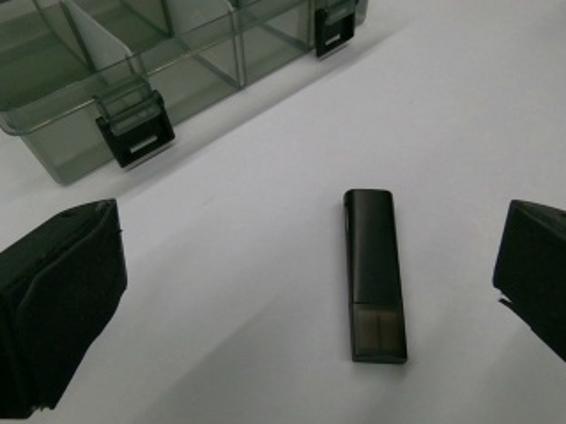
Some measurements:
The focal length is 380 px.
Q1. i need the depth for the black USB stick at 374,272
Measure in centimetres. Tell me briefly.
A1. The distance between the lens and the black USB stick at 374,272 is 12.4 centimetres.

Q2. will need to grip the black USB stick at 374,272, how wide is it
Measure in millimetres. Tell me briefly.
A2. Measured across, the black USB stick at 374,272 comes to 16 millimetres.

